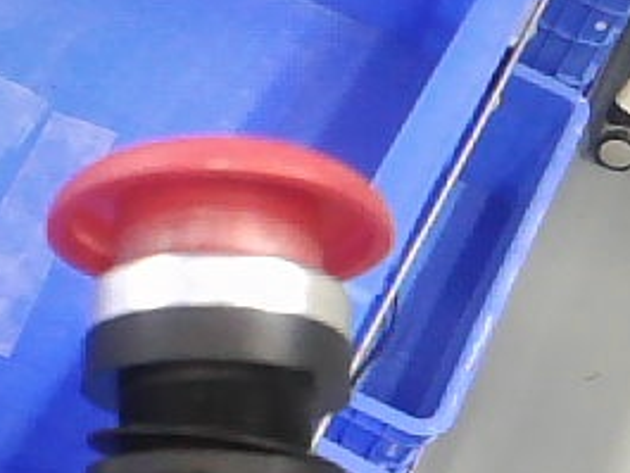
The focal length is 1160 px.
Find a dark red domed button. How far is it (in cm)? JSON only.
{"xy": [181, 196], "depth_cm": 12.0}
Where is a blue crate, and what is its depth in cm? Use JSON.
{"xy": [583, 17], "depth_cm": 134.6}
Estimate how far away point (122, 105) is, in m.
0.53
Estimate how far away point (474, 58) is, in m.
0.35
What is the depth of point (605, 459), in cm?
142.7
